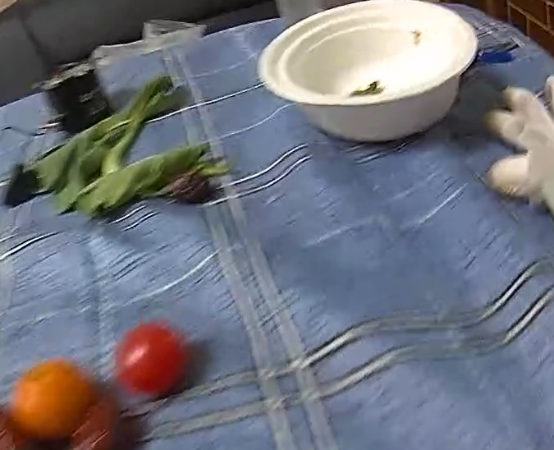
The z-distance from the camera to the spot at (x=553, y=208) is 23.4 cm.
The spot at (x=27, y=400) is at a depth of 17.9 cm.
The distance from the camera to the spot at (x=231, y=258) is 25.0 cm.
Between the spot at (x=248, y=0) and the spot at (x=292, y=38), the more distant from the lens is the spot at (x=248, y=0).
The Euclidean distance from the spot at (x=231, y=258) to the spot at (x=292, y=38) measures 20.6 cm.
